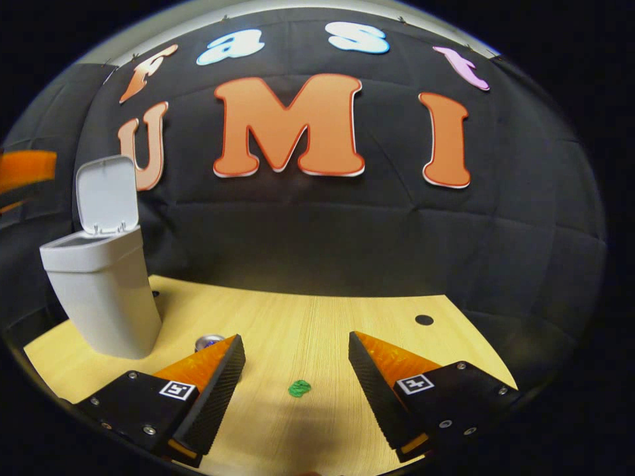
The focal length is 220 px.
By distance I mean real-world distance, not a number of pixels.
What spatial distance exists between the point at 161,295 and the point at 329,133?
71.8 cm

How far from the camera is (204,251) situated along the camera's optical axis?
58.6 centimetres

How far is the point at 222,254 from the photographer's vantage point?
58.7 cm

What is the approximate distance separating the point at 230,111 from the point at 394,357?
60.0 cm

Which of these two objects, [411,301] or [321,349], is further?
[411,301]

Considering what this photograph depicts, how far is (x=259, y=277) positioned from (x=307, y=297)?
0.161 m

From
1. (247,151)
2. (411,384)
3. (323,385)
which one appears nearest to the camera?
(411,384)

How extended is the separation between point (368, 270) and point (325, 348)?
27.8 cm

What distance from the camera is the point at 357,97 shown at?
40.2cm

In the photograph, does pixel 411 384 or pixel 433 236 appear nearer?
pixel 411 384

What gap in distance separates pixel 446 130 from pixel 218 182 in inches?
24.85

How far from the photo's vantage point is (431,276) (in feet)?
1.948

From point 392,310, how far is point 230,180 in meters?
0.595

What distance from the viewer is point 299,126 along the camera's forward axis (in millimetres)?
435

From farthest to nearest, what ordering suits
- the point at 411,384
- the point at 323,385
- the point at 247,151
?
the point at 247,151
the point at 323,385
the point at 411,384

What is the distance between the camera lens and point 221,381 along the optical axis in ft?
0.262

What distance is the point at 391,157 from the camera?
0.464m

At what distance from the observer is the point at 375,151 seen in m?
0.459

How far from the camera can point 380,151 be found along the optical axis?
45.9 cm

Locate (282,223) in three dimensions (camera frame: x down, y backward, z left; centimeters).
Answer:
(-4.2, -54.2, 8.8)

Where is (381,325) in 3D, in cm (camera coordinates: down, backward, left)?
(24.6, -48.2, -16.8)

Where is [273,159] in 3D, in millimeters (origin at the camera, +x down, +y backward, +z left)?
(-213, -470, 99)

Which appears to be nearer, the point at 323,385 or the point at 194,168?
the point at 323,385
